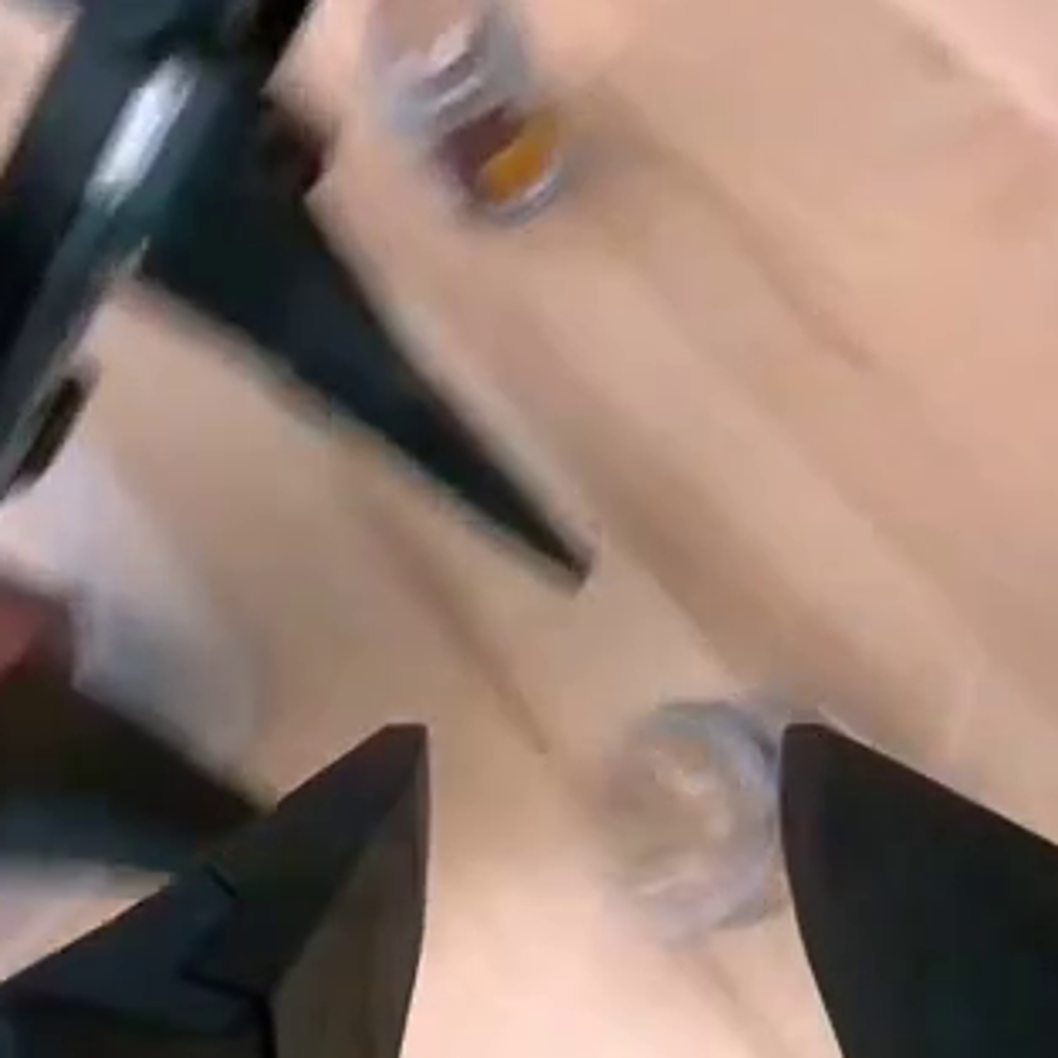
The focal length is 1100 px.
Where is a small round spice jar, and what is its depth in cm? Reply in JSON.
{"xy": [444, 32], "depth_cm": 24.6}
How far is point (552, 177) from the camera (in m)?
0.289
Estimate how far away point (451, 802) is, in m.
0.266
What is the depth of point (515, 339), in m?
0.288
